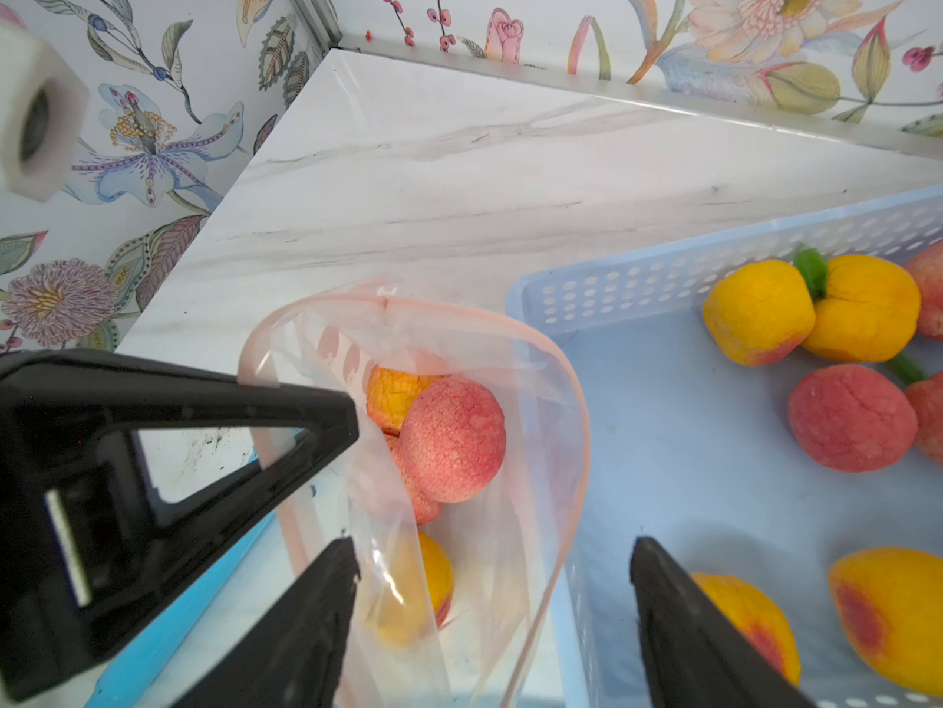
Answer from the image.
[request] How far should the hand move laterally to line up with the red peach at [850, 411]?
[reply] Right: 204 mm
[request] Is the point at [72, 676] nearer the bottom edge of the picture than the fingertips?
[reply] Yes
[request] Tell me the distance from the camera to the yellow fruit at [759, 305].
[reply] Approx. 247 mm
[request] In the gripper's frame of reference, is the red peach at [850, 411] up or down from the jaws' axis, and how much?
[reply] Down: 47 mm
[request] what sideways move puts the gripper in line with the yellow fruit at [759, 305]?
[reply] Right: 167 mm
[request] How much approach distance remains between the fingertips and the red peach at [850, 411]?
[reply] Approx. 123 mm
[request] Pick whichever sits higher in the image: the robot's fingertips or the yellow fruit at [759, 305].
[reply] The yellow fruit at [759, 305]
